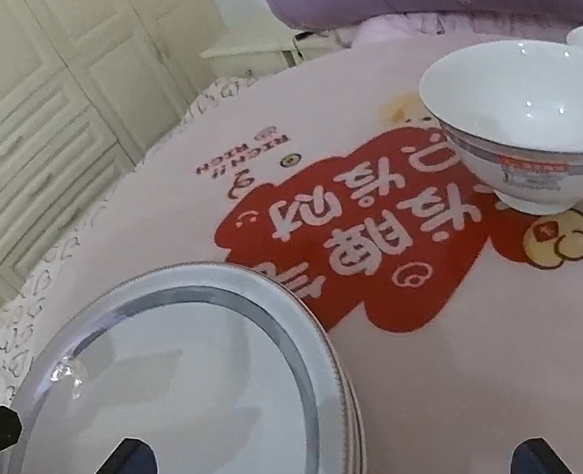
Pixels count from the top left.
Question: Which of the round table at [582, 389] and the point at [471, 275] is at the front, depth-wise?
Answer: the round table at [582, 389]

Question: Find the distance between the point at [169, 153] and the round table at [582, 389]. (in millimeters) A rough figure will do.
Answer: 407 mm

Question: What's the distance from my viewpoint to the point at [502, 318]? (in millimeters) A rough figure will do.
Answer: 175 mm

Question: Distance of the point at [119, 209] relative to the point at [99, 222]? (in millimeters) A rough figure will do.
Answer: 25 mm

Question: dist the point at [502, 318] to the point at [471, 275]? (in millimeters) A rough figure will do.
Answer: 29 mm

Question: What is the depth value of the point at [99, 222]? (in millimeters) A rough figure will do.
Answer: 390 mm

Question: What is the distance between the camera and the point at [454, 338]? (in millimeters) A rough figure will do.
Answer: 178 mm

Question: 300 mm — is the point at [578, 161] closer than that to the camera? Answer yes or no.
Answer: yes

